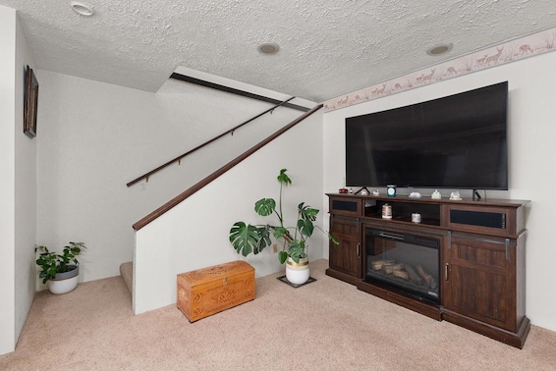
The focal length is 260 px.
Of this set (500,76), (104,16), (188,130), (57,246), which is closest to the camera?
(104,16)

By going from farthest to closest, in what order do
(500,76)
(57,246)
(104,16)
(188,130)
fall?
(188,130), (57,246), (500,76), (104,16)

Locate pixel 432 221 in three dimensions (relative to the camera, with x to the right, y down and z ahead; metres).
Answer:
(1.45, 0.33, 2.50)

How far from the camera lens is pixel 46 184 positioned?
9.03 ft

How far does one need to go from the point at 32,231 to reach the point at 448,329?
3833mm

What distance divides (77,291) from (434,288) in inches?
138

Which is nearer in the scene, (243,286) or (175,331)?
(175,331)

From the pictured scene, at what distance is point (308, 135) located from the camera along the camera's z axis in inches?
143

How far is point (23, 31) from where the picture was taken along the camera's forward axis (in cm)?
197

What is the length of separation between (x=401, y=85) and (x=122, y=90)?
3.34 m

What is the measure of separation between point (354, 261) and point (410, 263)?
0.57m

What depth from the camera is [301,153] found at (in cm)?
355

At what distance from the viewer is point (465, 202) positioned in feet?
6.86

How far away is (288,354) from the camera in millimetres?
1801

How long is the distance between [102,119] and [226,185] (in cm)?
174

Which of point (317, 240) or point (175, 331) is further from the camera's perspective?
point (317, 240)

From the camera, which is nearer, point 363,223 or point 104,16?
point 104,16

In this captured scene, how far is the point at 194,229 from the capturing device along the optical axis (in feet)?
8.54

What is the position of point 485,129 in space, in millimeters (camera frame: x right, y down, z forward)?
(1716, -472, 2181)

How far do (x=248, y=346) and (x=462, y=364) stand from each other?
1398 millimetres

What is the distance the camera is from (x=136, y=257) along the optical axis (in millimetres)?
2277

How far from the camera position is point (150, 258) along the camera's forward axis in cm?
235

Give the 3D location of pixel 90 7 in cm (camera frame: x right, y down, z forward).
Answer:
(-128, -122, 171)
